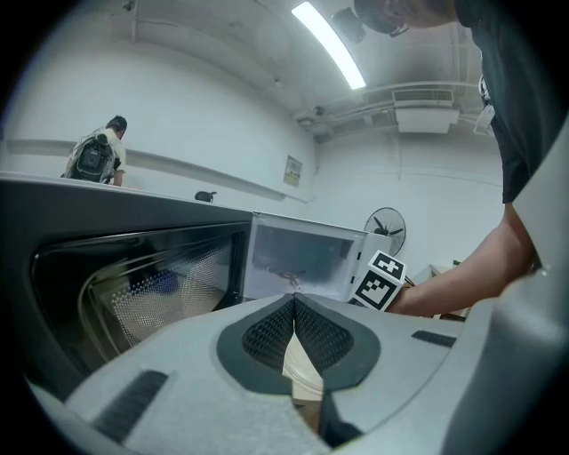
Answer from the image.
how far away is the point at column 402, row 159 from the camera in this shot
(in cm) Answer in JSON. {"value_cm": 172.1}
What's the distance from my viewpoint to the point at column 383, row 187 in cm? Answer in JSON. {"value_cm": 195.9}
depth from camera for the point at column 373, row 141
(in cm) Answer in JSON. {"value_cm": 206.2}
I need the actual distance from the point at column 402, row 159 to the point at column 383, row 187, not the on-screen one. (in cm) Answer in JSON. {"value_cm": 60.3}
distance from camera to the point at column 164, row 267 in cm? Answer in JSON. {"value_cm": 8.7}
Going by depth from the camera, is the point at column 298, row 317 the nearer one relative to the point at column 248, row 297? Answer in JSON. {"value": true}
